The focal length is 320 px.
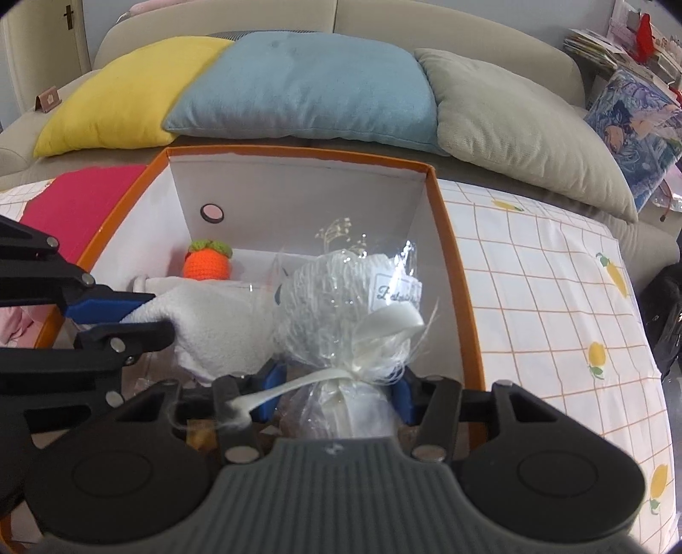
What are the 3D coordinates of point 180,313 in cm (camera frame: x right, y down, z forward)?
(-7.1, 1.2, 13.2)

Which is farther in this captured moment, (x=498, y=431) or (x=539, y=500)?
(x=498, y=431)

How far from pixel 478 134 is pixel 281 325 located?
1.351ft

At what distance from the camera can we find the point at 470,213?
14.66 inches

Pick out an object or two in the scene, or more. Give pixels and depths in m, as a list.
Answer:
- cloth (212, 315): 0.137 m
- lemon-print tablecloth (545, 277): 0.322 m

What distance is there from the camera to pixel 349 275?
0.114m

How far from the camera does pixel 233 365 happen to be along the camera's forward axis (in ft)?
0.446

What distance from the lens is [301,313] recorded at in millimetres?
120

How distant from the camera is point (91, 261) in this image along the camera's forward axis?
148 millimetres

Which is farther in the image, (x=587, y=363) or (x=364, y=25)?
(x=364, y=25)

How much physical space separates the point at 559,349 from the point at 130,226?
39.1 cm

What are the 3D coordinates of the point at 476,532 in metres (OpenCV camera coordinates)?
(0.021, 0.038, 0.035)

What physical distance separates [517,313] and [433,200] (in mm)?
165

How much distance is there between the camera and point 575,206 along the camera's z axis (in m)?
0.438

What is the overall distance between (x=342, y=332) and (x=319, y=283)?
0.020m

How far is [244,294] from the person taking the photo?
149 millimetres

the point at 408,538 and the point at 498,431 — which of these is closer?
the point at 408,538

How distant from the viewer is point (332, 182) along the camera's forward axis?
23.9 cm
